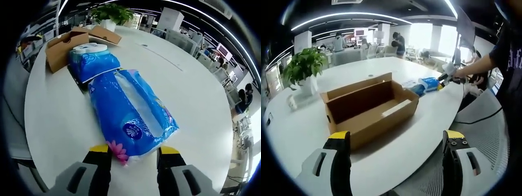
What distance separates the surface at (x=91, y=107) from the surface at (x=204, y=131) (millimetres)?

274 mm

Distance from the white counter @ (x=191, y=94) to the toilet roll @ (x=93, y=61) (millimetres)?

287 mm

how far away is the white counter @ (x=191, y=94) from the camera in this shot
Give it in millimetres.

235 mm

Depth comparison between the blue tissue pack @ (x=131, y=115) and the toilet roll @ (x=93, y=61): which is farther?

the toilet roll

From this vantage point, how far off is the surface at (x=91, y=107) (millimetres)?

146 mm

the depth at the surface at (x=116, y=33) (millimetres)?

493 mm

